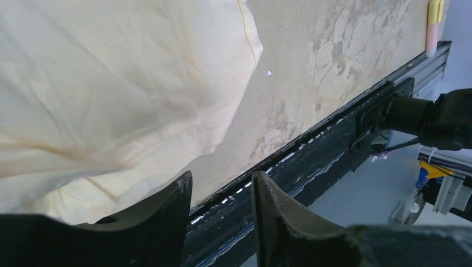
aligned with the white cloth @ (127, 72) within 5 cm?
No
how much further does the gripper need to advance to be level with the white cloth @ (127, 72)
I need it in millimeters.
~63 mm
